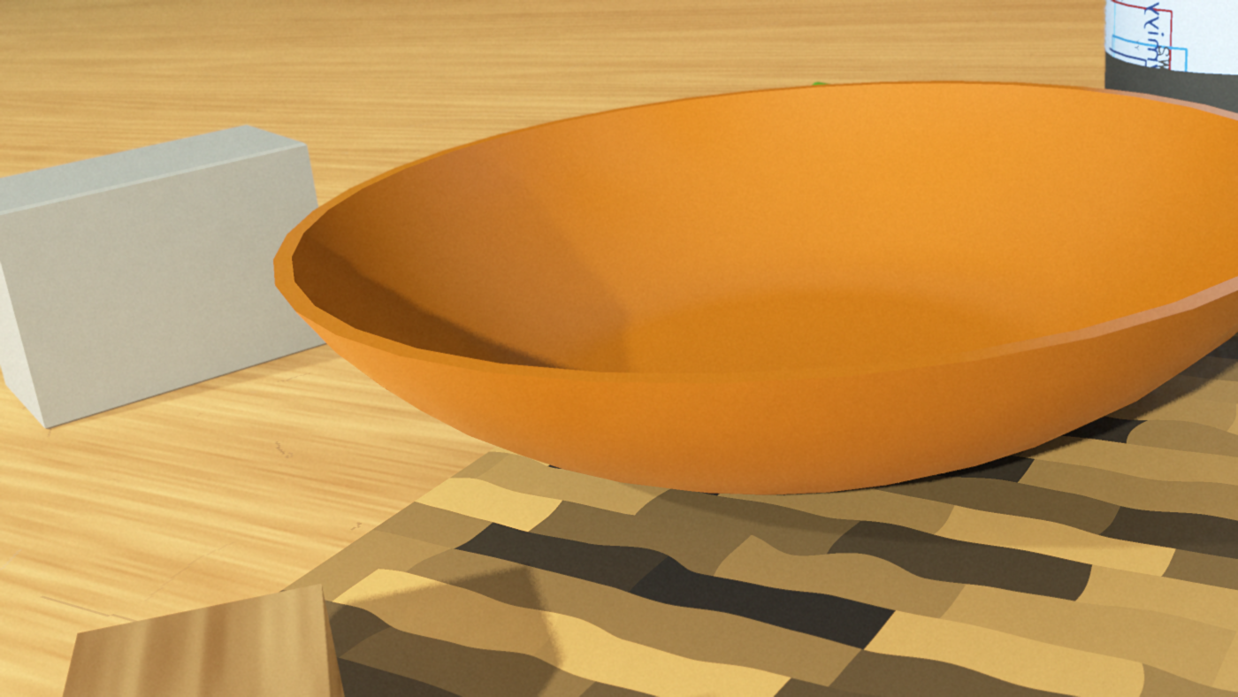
Question: Tell me how far into the scene the block near (149, 270) sits, measured from the camera. Measure in centimeters. Roughly is fine.
Answer: 28 cm.

Question: Find the depth of the bowl near (789, 278). Measure in centimeters. Roughly is fine.
Answer: Roughly 30 cm from the viewpoint.

Question: What is the distance between the camera and the surface at (1155, 226)? Measure in centimeters. Roughly is fine.
Answer: About 26 cm from the camera.

Question: Could you estimate how far the surface at (1207, 276) is from the camera? Measure in centimeters. Roughly is fine.
Answer: It's about 24 cm away.

Question: Let me know the depth of the surface at (906, 363). Measure in centimeters. Roughly is fine.
Answer: 17 cm from the camera.

Question: Which object has the greater depth, the surface at (691, 25) or the surface at (476, 202)?
Answer: Looks like the surface at (691, 25).

